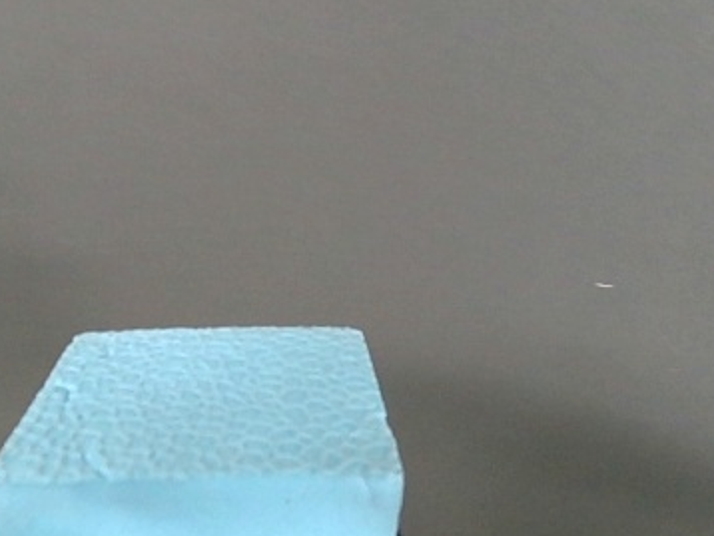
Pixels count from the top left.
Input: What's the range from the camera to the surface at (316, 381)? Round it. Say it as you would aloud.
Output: thirteen centimetres
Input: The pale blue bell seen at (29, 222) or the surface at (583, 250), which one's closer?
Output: not in this picture
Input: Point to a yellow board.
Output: no yellow board visible
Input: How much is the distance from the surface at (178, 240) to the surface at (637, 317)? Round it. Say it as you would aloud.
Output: twenty-three centimetres
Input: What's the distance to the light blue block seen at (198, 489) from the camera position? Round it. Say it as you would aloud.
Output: eleven centimetres
